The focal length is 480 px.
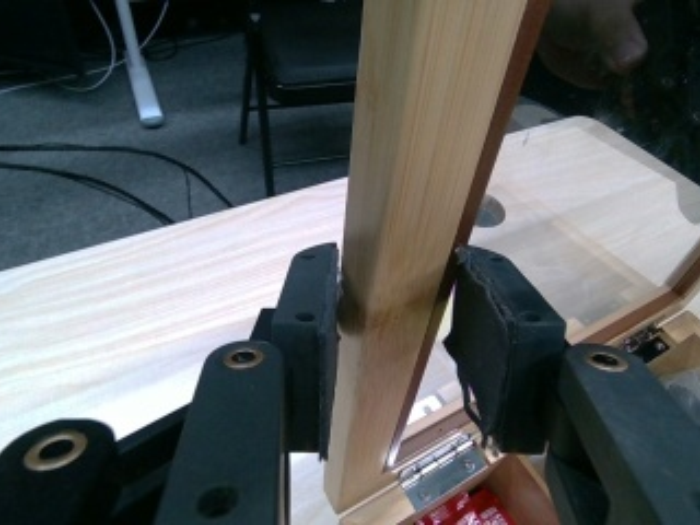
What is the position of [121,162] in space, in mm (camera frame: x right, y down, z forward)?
(-674, -294, 1410)

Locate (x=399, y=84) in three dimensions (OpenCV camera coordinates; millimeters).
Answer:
(7, -26, 68)

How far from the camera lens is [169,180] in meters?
1.378

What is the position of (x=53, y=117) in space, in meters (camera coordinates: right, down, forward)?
(-0.950, -0.467, 1.531)

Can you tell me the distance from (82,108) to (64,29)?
263 mm

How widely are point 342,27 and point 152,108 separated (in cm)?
73.8

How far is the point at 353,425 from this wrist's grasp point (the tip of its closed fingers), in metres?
0.047

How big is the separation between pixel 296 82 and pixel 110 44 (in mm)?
1074

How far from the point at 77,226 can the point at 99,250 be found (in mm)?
1007

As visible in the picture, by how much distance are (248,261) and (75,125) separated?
1.458 metres

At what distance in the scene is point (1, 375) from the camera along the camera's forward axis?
281mm

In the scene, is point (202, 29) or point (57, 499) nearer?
point (57, 499)

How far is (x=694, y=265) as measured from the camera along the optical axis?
0.813 ft

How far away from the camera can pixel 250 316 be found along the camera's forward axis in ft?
1.070

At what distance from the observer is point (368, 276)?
0.091 m

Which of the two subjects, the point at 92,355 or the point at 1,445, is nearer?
the point at 1,445

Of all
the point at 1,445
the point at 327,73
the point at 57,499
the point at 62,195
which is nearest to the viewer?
the point at 57,499

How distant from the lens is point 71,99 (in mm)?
1604

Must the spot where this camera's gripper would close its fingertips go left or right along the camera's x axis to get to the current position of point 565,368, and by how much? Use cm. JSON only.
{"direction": "right", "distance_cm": 2.0}

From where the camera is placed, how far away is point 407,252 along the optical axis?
0.290 ft

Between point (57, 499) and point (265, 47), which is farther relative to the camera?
point (265, 47)

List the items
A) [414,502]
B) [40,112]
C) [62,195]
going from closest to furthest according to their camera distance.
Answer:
1. [414,502]
2. [62,195]
3. [40,112]

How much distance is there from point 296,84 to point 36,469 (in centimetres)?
106.6

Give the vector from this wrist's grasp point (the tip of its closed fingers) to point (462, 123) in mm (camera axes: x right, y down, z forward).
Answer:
(6, -30, -38)

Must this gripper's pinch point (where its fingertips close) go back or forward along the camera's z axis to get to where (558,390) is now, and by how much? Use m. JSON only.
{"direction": "back", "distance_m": 0.041}

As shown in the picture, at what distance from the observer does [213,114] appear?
163.3cm

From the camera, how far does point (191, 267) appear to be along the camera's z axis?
350 mm
